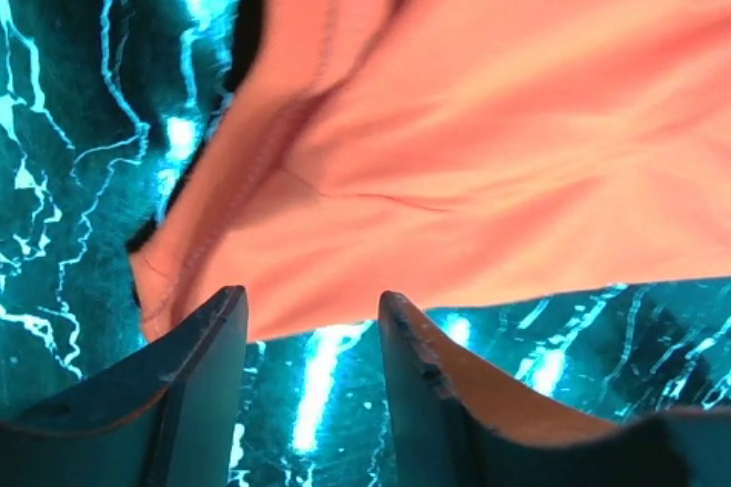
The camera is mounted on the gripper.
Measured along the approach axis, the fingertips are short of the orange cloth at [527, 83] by 0.081 meters.
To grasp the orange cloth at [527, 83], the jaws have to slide right.
